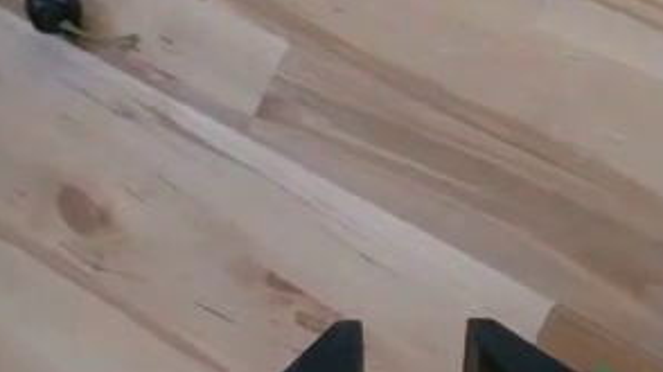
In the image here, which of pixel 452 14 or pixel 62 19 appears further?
pixel 62 19

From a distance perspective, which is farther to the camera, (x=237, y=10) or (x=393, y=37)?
(x=237, y=10)

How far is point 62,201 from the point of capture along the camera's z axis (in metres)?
0.346

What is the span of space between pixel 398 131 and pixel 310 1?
2.74 inches

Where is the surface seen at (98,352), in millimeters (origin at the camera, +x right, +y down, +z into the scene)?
(-104, 75, 329)

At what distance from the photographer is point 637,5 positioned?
0.270 metres

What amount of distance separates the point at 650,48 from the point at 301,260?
0.156 metres

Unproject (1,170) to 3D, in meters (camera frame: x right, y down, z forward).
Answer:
(-0.160, -0.007, 0.360)

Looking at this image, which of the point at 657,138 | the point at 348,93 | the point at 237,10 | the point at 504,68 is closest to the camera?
the point at 657,138

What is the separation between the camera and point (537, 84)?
0.912 feet

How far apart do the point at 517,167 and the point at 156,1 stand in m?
0.181

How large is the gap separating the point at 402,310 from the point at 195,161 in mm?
112

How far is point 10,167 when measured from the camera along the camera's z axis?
1.177 feet

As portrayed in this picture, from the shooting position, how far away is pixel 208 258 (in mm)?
316

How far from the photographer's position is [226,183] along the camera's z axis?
317 millimetres

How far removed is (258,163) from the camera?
0.314 meters

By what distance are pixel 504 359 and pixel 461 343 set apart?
19.2cm

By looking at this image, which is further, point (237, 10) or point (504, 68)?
point (237, 10)

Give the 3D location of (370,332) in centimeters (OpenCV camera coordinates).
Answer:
(1.6, 5.8, 28.7)

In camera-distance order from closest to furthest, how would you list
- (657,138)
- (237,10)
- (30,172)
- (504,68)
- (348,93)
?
(657,138) → (504,68) → (348,93) → (237,10) → (30,172)

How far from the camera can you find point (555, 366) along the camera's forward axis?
0.085m

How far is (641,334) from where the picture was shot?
254 mm

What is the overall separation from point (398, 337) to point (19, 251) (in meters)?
0.188
